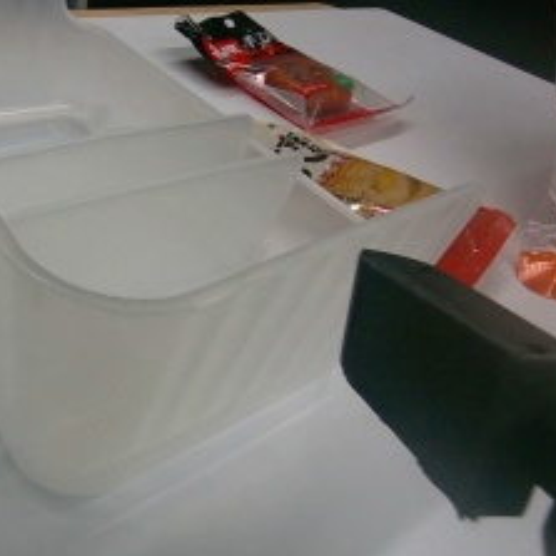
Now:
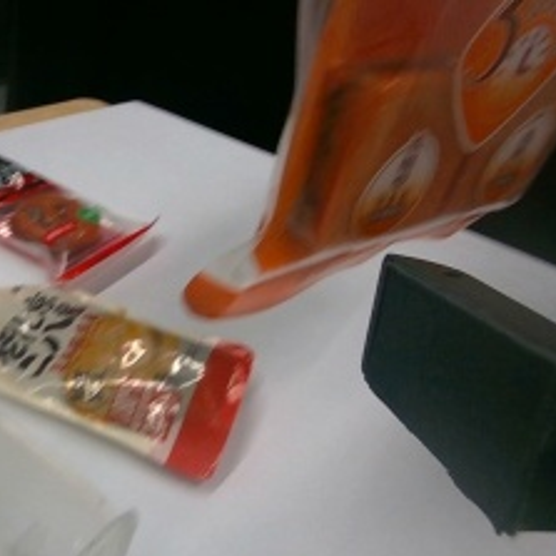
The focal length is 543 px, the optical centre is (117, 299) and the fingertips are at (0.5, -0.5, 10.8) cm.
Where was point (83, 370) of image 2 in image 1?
[338, 193]
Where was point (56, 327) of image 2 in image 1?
[310, 161]
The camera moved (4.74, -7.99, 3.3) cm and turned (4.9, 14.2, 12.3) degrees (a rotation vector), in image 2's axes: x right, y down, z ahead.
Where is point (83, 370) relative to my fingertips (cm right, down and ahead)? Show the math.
Match in image 1: (338, 193)
Lens distortion: small
Corrected for the turn = (338, 193) rotated by (-4.9, -14.2, -12.3) degrees = (171, 218)
Shift in y = 218 − 370 = -152 px
Pixels from centre = 218 − 299 = -81 px
Depth = (focal length × move down − pixels from centre × move ahead) ÷ shift = (543 × (-7.99) − (-81) × 3.3) ÷ (-152) = (-4338.57 − (-267.3)) ÷ (-152) = -4071.27 ÷ (-152) = 26.8 cm
Right of the camera = (x − centre x) × depth ÷ focal length = (83 − 117) × 26.8 ÷ 543 = -1.7 cm
Down from the camera = (y − centre y) × depth ÷ focal length = (370 − 299) × 26.8 ÷ 543 = 3.5 cm
Offset = (right, down, depth) − fingertips = (-1.7, 3.5, 26.8) − (0.5, -0.5, 10.8) = (-2.2, 4.0, 16.0) cm
Between the fingers? no
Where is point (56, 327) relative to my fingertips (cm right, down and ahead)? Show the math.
Match in image 1: (310, 161)
Lens distortion: small
Corrected for the turn = (310, 161) rotated by (-4.9, -14.2, -12.3) degrees = (140, 193)
Shift in y = 193 − 327 = -134 px
Pixels from centre = 193 − 299 = -106 px
Depth = (focal length × move down − pixels from centre × move ahead) ÷ shift = (543 × (-7.99) − (-106) × 3.3) ÷ (-134) = (-4338.57 − (-349.8)) ÷ (-134) = -3988.77 ÷ (-134) = 29.8 cm
Right of the camera = (x − centre x) × depth ÷ focal length = (56 − 117) × 29.8 ÷ 543 = -3.3 cm
Down from the camera = (y − centre y) × depth ÷ focal length = (327 − 299) × 29.8 ÷ 543 = 1.5 cm
Offset = (right, down, depth) − fingertips = (-3.3, 1.5, 29.8) − (0.5, -0.5, 10.8) = (-3.8, 2.0, 19.0) cm
Between the fingers? no
